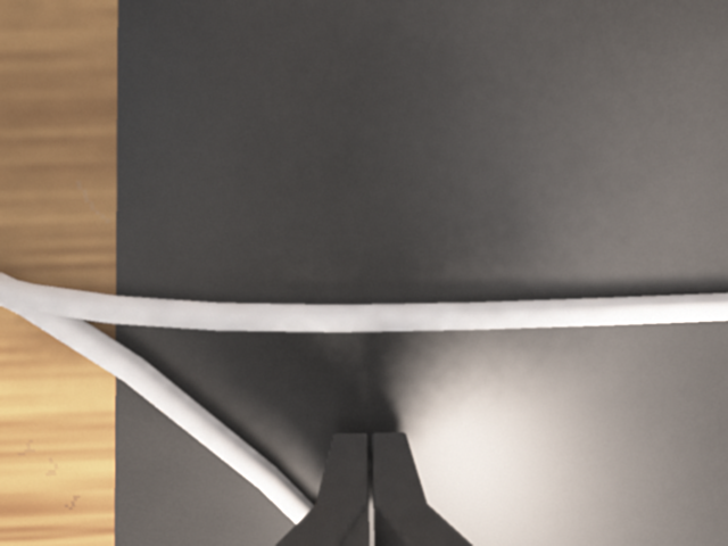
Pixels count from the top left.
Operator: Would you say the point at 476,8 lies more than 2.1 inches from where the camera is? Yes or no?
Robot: Yes
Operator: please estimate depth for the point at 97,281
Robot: 3.5 inches
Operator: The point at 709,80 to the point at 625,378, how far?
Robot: 2.2 inches
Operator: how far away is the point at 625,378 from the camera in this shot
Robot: 3.8 inches
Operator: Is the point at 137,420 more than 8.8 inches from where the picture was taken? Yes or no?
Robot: No
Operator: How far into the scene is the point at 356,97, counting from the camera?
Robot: 3.1 inches
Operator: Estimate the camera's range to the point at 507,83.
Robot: 3.1 inches
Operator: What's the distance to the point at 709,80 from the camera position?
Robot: 3.1 inches
